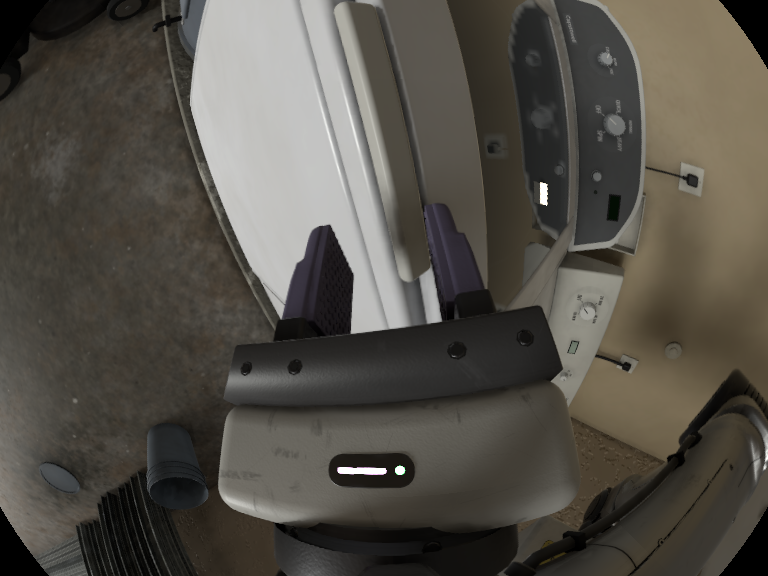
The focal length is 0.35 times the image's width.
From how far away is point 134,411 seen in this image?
2.525ft

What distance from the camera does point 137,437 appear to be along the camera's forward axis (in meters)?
0.781

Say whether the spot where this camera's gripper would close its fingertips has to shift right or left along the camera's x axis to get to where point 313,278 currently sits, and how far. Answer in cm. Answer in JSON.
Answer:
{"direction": "left", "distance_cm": 2.7}

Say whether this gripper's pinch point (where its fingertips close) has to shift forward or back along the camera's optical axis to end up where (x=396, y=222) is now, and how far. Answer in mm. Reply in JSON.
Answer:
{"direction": "forward", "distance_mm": 22}

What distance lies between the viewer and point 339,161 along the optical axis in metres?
0.170

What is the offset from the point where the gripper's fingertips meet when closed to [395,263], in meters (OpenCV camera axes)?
(0.008, 0.004, 0.060)

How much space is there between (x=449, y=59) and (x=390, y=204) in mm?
120

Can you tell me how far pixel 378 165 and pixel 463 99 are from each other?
3.72 inches

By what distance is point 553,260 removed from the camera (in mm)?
430

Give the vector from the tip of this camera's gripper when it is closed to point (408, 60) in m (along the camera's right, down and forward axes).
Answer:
(0.014, -0.111, -0.014)

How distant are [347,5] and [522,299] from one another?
0.382 meters

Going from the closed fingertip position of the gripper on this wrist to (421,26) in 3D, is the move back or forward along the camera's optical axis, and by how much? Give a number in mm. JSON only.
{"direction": "back", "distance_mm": 20}

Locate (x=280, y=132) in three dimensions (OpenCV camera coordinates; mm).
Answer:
(-96, -145, 206)

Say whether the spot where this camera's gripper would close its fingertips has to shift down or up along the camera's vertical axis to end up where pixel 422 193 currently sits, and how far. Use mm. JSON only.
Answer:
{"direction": "up", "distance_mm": 37}

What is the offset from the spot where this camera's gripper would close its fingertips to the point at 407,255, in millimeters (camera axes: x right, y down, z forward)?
(14, 2, 34)

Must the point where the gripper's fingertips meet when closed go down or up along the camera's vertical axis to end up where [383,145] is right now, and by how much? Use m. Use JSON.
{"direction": "up", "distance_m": 0.053}

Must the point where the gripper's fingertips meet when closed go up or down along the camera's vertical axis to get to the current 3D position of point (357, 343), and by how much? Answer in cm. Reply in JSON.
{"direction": "down", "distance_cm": 3.6}

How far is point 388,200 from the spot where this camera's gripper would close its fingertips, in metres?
0.031

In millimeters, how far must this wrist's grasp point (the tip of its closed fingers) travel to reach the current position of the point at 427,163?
64

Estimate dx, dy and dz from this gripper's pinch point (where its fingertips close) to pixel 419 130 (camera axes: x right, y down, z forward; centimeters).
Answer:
(2.1, -7.1, 0.8)
